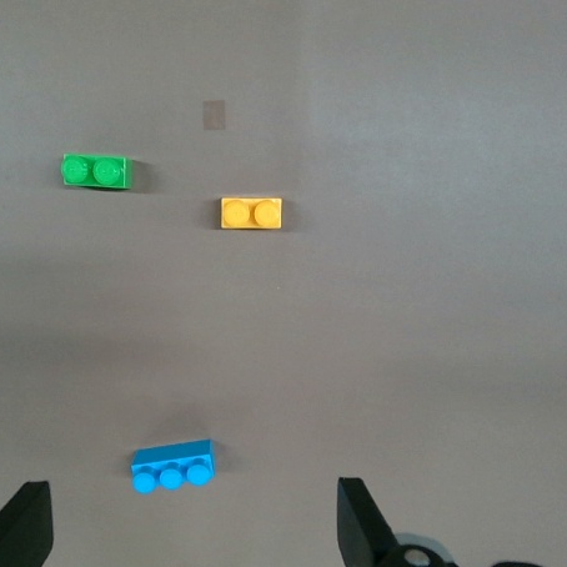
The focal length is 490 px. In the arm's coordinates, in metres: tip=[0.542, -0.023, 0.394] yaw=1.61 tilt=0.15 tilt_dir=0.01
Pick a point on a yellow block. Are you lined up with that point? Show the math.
Yellow block: at (251, 214)
Where the gripper would land: (219, 276)
Offset right in the image ≈ 0.036 m
Offset up in the image ≈ 0.072 m
Image right, in the arm's axes = (cos(yaw), sin(yaw)) = (cos(1.61), sin(1.61)) = (-0.039, 0.999)
Image up, in the arm's axes = (-sin(yaw), cos(yaw)) = (-0.999, -0.039)
Move = offset right × image right + offset up × image up = 0.036 × (-0.039, 0.999) + 0.072 × (-0.999, -0.039) = (-0.073, 0.033) m
Target = tip + move = (0.542, -0.023) + (-0.073, 0.033) = (0.469, 0.010) m
Length of the move = √((-0.073)² + 0.033²) = 0.080 m
Lined up (within 0.02 m)? 0.080 ≥ 0.02, so no
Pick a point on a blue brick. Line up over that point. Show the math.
Blue brick: at (174, 467)
Where the gripper would land: (219, 276)
Offset right in the image ≈ -0.057 m
Offset up in the image ≈ -0.216 m
Image right, in the arm's axes = (cos(yaw), sin(yaw)) = (cos(1.61), sin(1.61)) = (-0.039, 0.999)
Image up, in the arm's axes = (-sin(yaw), cos(yaw)) = (-0.999, -0.039)
Move = offset right × image right + offset up × image up = -0.057 × (-0.039, 0.999) + (-0.216) × (-0.999, -0.039) = (0.218, -0.049) m
Target = tip + move = (0.542, -0.023) + (0.218, -0.049) = (0.760, -0.072) m
Length of the move = √(0.218² + (-0.049)²) = 0.223 m
Lined up before moving (within 0.02 m)? 0.223 ≥ 0.02, so no
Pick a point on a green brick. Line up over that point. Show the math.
Green brick: at (96, 169)
Where the gripper would land: (219, 276)
Offset right in the image ≈ -0.120 m
Offset up in the image ≈ 0.120 m
Image right, in the arm's axes = (cos(yaw), sin(yaw)) = (cos(1.61), sin(1.61)) = (-0.039, 0.999)
Image up, in the arm's axes = (-sin(yaw), cos(yaw)) = (-0.999, -0.039)
Move = offset right × image right + offset up × image up = -0.120 × (-0.039, 0.999) + 0.120 × (-0.999, -0.039) = (-0.115, -0.125) m
Target = tip + move = (0.542, -0.023) + (-0.115, -0.125) = (0.427, -0.148) m
Length of the move = √((-0.115)² + (-0.125)²) = 0.170 m
Lined up before moving (within 0.02 m)? 0.170 ≥ 0.02, so no
